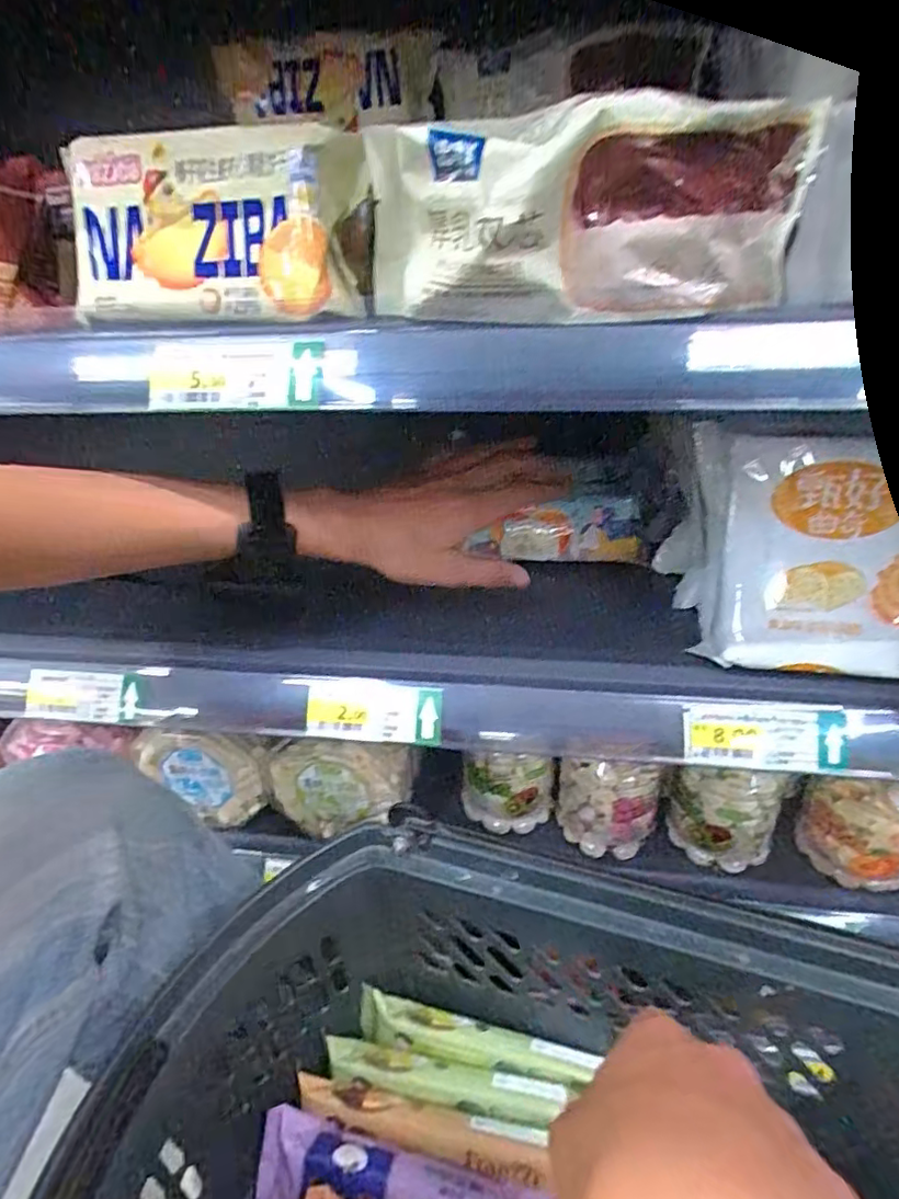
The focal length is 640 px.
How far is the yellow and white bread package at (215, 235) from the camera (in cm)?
35.6
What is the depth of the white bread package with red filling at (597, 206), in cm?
31.2
